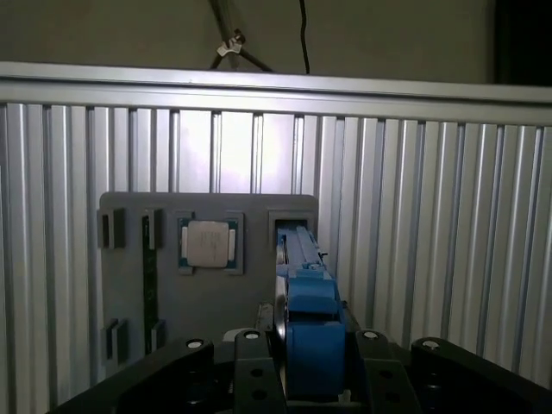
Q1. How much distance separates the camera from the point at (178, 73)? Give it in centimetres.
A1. ~31.6 centimetres

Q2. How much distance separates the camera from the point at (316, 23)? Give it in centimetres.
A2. ~104.5 centimetres

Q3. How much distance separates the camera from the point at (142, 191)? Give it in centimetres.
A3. ~32.4 centimetres

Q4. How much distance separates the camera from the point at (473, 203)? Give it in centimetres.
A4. ~34.1 centimetres

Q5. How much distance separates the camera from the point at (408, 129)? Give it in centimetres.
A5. ~32.9 centimetres

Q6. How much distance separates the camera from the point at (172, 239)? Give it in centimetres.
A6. ~32.1 centimetres

